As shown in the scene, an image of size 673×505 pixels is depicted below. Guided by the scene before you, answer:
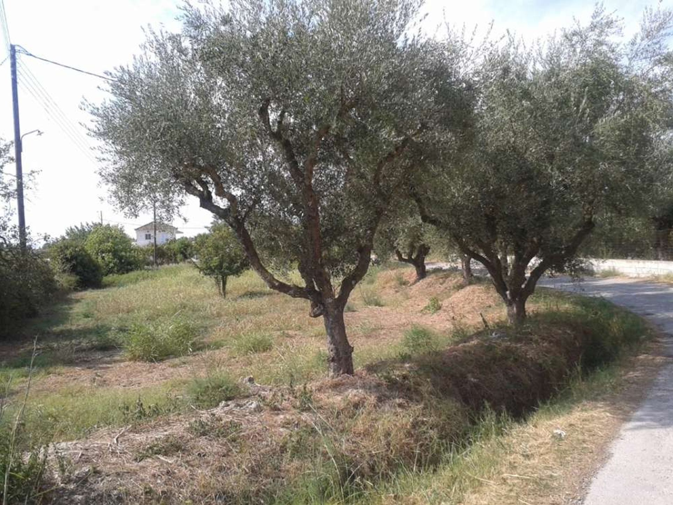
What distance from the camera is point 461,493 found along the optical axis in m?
4.63

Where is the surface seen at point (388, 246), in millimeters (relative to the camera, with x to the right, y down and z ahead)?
(1562, -184, 16297)

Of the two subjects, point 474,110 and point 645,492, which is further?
point 474,110

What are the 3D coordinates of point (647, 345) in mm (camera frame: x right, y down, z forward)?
(6266, 1872, 11002)

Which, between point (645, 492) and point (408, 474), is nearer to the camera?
point (645, 492)

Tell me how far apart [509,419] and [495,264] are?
212 inches

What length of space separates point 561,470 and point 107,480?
400cm

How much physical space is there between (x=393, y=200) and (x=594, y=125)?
379 cm

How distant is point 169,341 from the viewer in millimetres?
13366

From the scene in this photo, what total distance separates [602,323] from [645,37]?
6.50 metres

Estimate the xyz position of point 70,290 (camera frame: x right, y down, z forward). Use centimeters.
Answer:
(-1663, 240, 3412)

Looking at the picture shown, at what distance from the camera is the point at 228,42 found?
6582 mm

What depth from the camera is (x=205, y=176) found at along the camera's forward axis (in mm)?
7285

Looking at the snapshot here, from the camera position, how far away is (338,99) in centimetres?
664

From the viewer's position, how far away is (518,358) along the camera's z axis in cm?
915

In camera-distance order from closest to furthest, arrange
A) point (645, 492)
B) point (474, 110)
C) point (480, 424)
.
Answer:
point (645, 492) < point (480, 424) < point (474, 110)

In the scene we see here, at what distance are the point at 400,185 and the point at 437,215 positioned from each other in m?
2.12

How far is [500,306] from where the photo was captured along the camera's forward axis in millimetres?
17377

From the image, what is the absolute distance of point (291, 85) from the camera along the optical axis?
6.53m

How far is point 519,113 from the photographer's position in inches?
366

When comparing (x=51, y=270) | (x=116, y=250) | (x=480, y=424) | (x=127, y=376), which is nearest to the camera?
(x=480, y=424)

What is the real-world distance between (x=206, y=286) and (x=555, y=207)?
22.7 metres

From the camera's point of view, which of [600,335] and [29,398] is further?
[600,335]
